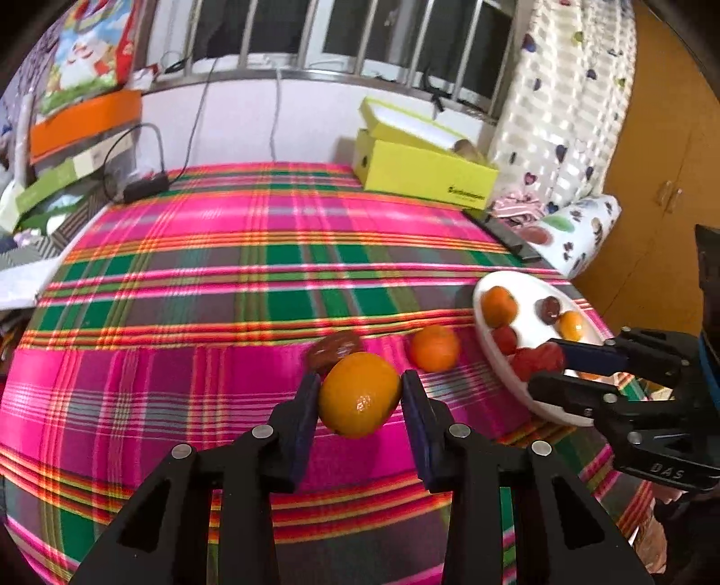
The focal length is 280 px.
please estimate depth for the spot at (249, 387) 16.6cm
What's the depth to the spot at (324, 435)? 15.3cm
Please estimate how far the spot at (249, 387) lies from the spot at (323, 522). 9.7cm
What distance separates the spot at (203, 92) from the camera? 42.3cm
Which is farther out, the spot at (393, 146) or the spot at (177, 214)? the spot at (393, 146)
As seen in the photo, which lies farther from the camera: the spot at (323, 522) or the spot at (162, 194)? the spot at (162, 194)
